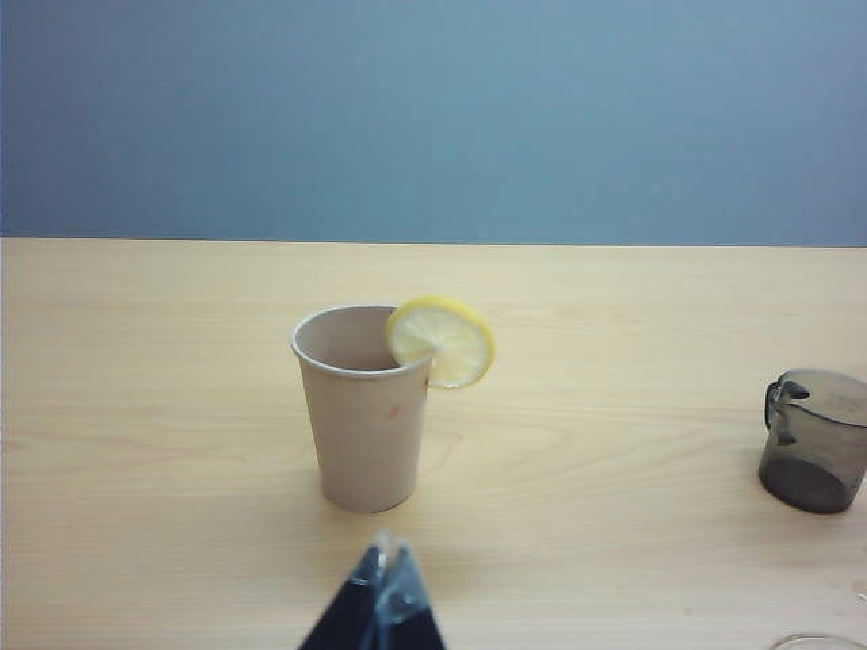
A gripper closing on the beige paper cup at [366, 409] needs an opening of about 2.4 in.
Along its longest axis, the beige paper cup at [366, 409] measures 4.4 in.
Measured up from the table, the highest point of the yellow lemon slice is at 4.7 in.
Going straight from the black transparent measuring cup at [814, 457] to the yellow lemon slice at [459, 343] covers 8.1 in.
